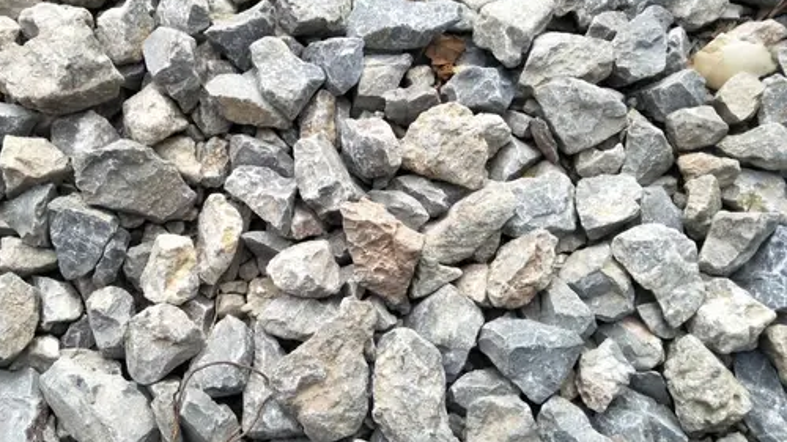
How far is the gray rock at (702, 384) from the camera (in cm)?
27.7
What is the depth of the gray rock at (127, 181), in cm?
29.5
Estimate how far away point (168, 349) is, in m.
0.280
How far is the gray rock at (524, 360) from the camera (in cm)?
27.4
